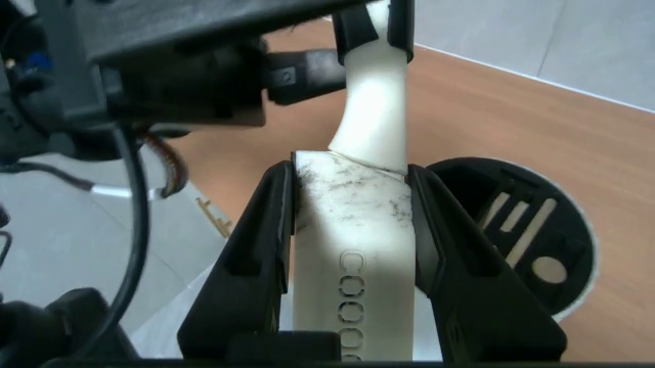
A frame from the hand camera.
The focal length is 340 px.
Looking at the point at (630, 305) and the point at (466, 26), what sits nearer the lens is the point at (630, 305).
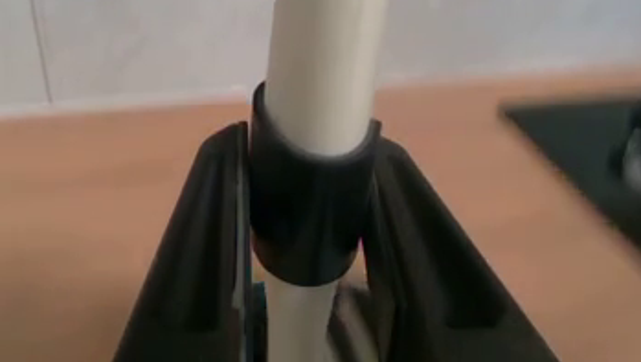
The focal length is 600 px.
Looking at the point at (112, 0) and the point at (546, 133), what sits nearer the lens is the point at (112, 0).
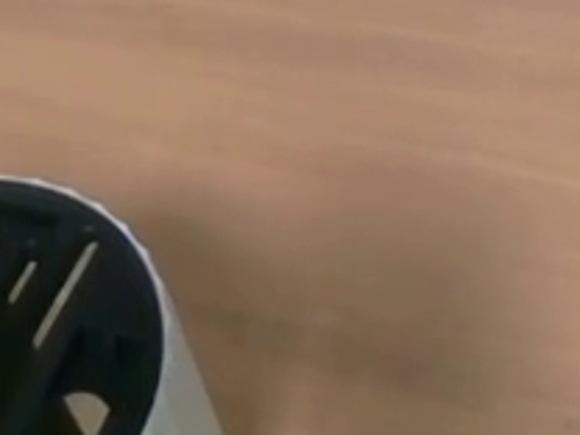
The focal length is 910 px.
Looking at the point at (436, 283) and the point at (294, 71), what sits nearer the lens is the point at (436, 283).
